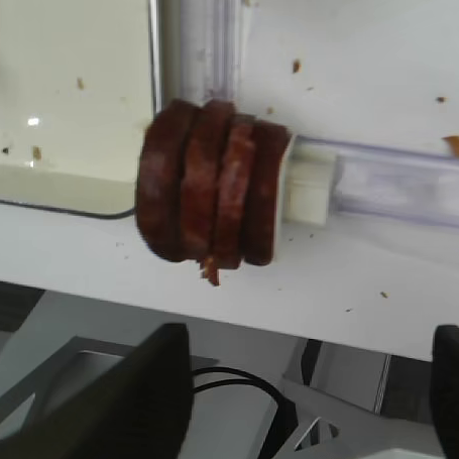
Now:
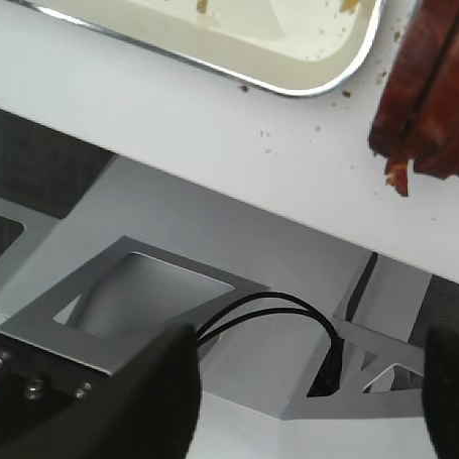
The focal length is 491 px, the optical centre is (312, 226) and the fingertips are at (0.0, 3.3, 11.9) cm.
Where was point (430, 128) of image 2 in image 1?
[189, 238]
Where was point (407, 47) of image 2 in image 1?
[140, 187]
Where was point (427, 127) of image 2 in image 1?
[187, 238]
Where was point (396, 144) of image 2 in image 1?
[182, 252]
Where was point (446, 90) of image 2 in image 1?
[190, 210]
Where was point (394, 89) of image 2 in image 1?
[141, 218]
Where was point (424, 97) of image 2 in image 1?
[177, 217]
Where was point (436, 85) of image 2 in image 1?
[181, 207]
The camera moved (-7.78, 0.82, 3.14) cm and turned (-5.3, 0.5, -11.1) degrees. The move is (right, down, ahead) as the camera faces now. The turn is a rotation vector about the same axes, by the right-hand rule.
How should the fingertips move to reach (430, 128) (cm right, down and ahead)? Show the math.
Match in image 1: (189, 238)
Lens distortion: small
Without the rotation = (189, 238) rotated by (5.3, -0.5, 11.1) degrees = (188, 168)
Disparity in x = 188 - 430 = -242 px
Pixels from centre = 188 - 312 = -124 px
Depth = (focal length · move right - pixels from centre · move ahead) / disparity = (491 · (-7.78) - (-124) · 3.14) / (-242) = (-3819.98 - (-389.36)) / (-242) = -3430.62 / (-242) = 14.2 cm
Right of the camera = (x - centre x) · depth / focal length = (430 - 312) · 14.2 / 491 = 3.4 cm
Down from the camera = (y - centre y) · depth / focal length = (128 - 226) · 14.2 / 491 = -2.8 cm
Offset = (right, down, depth) - fingertips = (3.4, -2.8, 14.2) - (0.0, 3.3, 11.9) = (3.4, -6.1, 2.3) cm
If I closed now, would that point be between the fingertips? no
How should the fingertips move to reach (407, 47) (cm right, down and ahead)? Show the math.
Match in image 1: (140, 187)
Lens distortion: small
Without the rotation = (140, 187) rotated by (5.3, -0.5, 11.1) degrees = (148, 107)
Disparity in x = 148 - 407 = -259 px
Pixels from centre = 148 - 312 = -164 px
Depth = (focal length · move right - pixels from centre · move ahead) / disparity = (491 · (-7.78) - (-164) · 3.14) / (-259) = (-3819.98 - (-514.96)) / (-259) = -3305.02 / (-259) = 12.8 cm
Right of the camera = (x - centre x) · depth / focal length = (407 - 312) · 12.8 / 491 = 2.5 cm
Down from the camera = (y - centre y) · depth / focal length = (47 - 226) · 12.8 / 491 = -4.7 cm
Offset = (right, down, depth) - fingertips = (2.5, -4.7, 12.8) - (0.0, 3.3, 11.9) = (2.5, -8.0, 0.9) cm
If I closed now, would that point be between the fingertips? no
